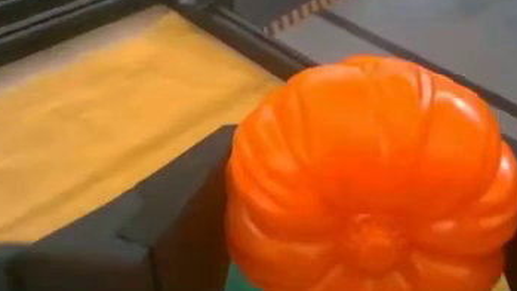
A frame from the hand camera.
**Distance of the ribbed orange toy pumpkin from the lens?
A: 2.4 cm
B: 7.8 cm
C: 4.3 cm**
B

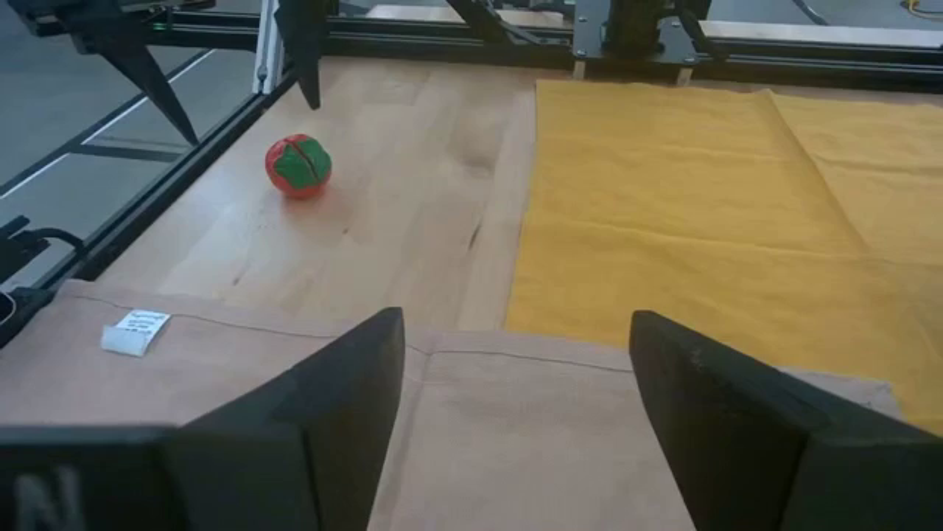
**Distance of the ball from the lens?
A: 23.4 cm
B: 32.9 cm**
B

